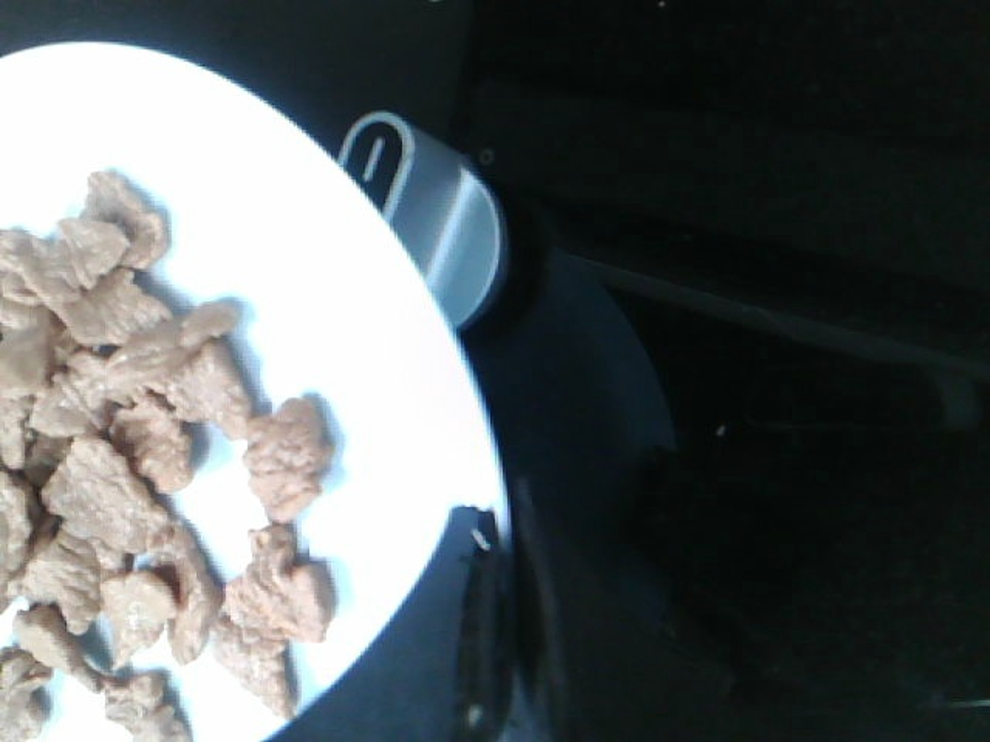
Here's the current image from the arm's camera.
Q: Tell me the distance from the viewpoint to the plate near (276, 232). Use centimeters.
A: 13.6 centimeters
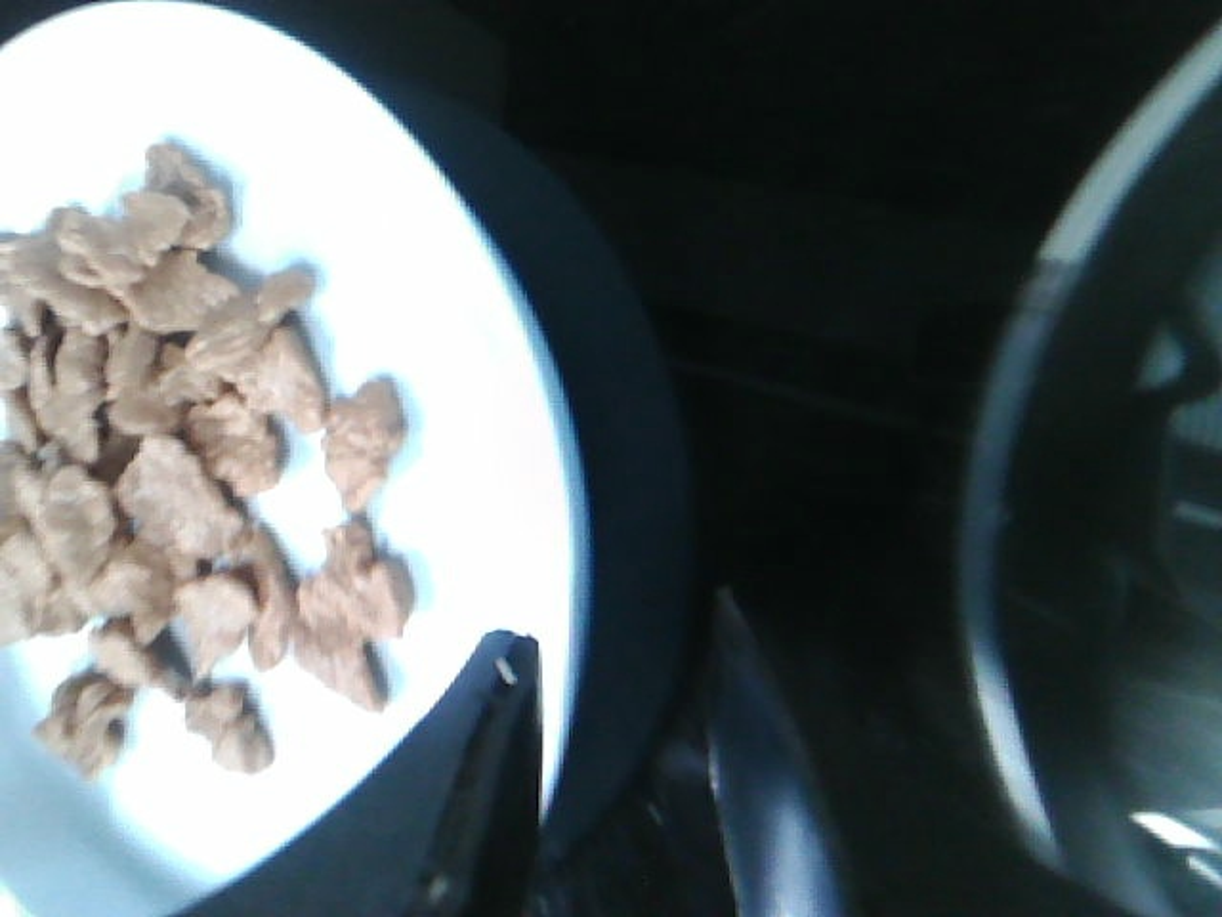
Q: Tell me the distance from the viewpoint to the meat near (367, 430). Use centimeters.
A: 17.0 centimeters
